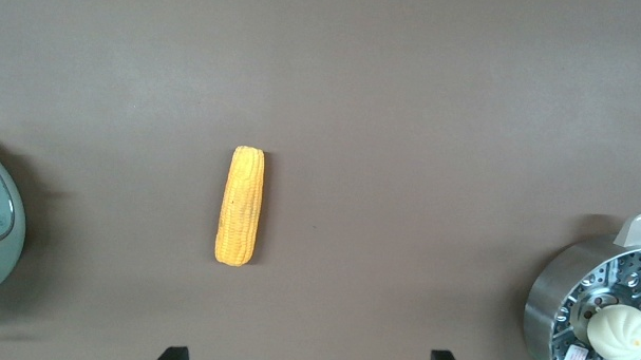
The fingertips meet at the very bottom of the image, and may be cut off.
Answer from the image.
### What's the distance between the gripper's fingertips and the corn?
36.9 cm

